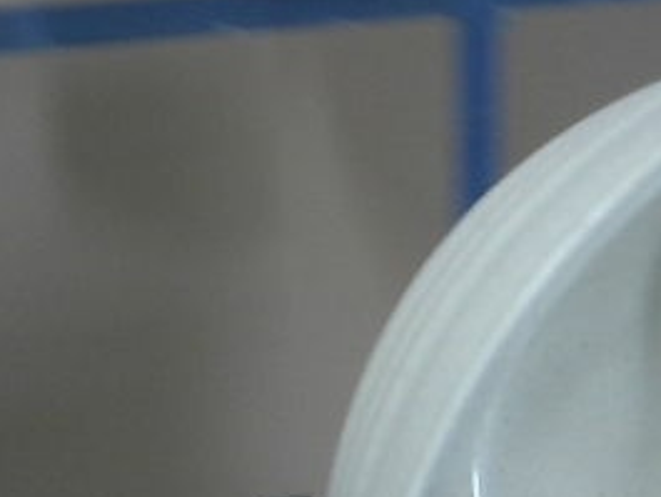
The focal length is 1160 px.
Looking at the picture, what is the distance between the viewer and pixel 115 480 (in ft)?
0.882

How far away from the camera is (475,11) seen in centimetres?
26.5

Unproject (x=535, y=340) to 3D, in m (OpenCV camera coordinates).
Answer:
(0.031, 0.014, 0.184)

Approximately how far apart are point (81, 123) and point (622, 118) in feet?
0.454

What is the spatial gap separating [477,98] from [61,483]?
0.428 ft

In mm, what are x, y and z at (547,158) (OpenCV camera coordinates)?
(27, -11, 148)

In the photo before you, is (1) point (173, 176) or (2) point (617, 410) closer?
(2) point (617, 410)

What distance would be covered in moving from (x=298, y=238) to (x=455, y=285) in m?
0.126

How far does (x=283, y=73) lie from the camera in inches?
10.12

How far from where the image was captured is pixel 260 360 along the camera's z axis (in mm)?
271

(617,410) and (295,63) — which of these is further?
(295,63)

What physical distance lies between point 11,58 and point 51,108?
0.014 metres

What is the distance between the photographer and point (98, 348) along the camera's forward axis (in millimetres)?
261

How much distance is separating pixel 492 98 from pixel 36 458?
133mm

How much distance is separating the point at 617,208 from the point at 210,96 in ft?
0.458

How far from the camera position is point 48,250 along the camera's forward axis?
0.830ft

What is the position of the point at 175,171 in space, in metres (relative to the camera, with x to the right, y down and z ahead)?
(-0.035, -0.017, 0.256)

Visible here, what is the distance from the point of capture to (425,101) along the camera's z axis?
267mm

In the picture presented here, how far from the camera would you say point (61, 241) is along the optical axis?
25.3cm

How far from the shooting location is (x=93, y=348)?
0.855 ft
